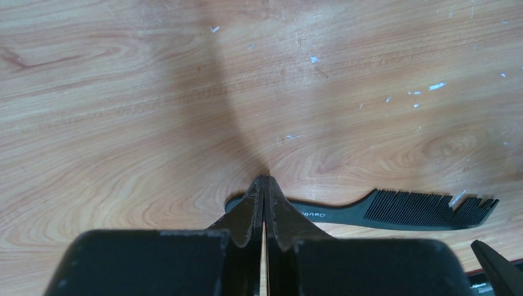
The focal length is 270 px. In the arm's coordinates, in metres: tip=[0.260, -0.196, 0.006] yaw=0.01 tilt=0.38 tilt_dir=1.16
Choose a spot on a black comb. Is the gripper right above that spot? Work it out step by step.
Black comb: pixel (389, 209)
Spot straight below the gripper: (263, 179)
Error right in the image ~ 0.088 m
Error up in the image ~ -0.036 m
Image right, in the arm's axes = (cos(yaw), sin(yaw)) = (cos(0.01), sin(0.01)) = (1.000, 0.010)
Image up, in the arm's axes = (-sin(yaw), cos(yaw)) = (-0.010, 1.000)
Move = error right * image right + error up * image up = 0.088 * (1.000, 0.010) + (-0.036) * (-0.010, 1.000) = (0.088, -0.035) m
New position = tip + move = (0.260, -0.196) + (0.088, -0.035) = (0.348, -0.231) m
Distance to move = sqrt(0.088**2 + (-0.035)**2) = 0.095 m
Lined up (within 0.02 m)? 0.095 >= 0.02, so no
